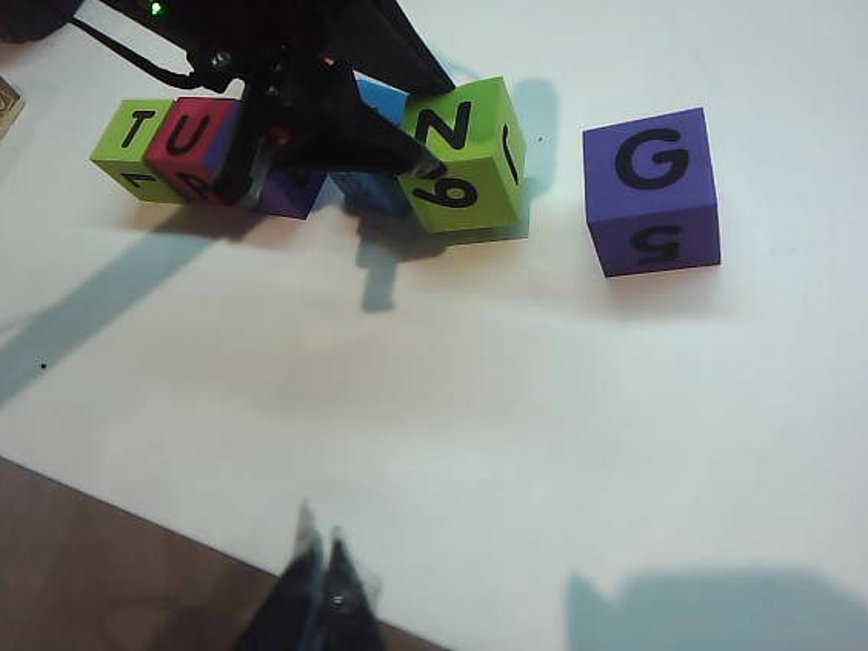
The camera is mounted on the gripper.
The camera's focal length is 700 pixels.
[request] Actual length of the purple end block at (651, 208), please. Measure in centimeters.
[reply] about 6.8 cm
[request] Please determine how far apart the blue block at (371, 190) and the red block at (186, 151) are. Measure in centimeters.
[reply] about 12.7 cm
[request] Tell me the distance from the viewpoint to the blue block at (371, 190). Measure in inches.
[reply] about 15.2 in
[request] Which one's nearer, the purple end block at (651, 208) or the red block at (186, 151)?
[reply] the purple end block
